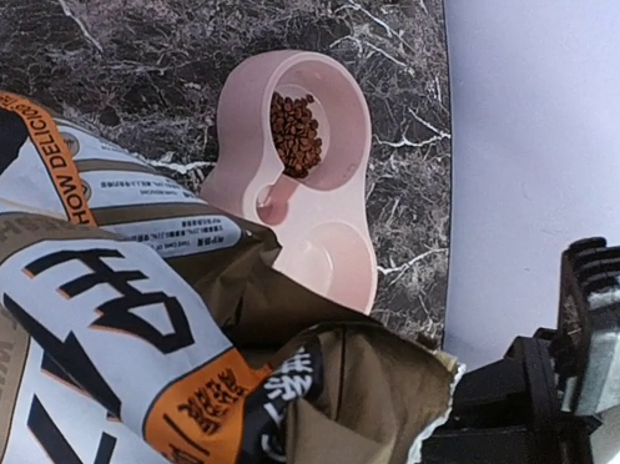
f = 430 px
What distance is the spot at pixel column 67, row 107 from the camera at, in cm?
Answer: 27.8 centimeters
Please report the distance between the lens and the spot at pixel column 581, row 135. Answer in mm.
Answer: 545 millimeters
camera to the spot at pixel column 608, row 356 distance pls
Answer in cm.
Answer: 9.2 centimeters
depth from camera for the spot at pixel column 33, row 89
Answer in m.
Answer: 0.257 meters
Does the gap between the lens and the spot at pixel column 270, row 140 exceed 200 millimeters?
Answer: yep
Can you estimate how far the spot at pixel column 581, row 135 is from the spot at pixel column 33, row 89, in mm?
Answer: 676 millimeters
